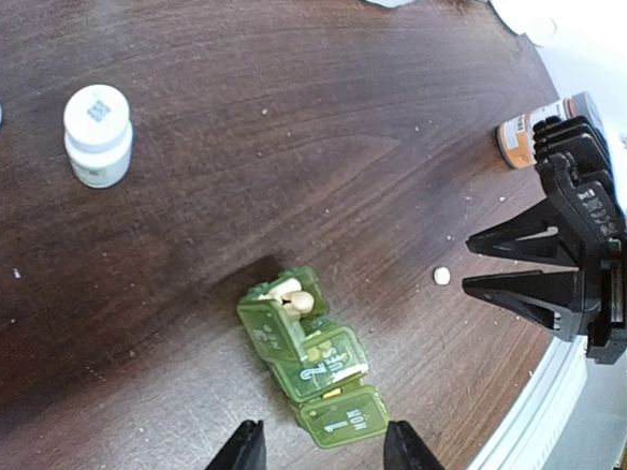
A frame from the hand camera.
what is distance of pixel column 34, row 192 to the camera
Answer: 0.137 m.
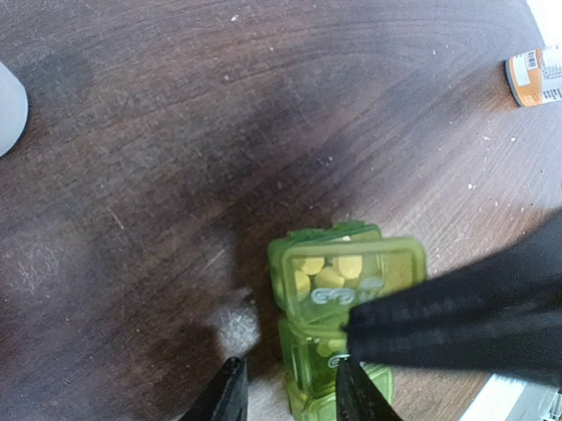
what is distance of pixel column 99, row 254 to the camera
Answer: 0.082 m.
